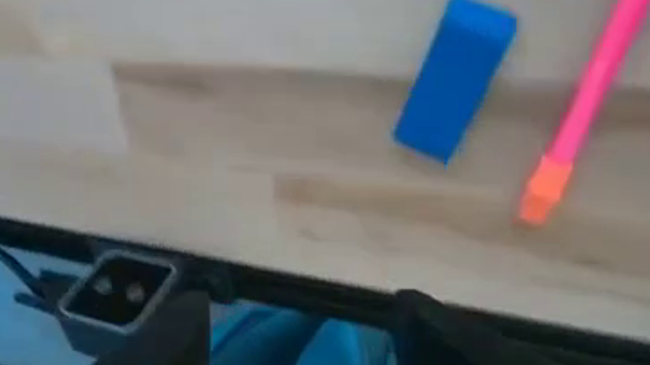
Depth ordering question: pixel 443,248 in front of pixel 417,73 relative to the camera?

No.

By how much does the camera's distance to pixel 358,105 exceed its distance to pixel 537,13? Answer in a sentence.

The gap is 3.2 centimetres.

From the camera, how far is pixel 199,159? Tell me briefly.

Looks like 24.8 centimetres.

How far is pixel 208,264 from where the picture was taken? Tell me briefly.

About 27.3 centimetres.

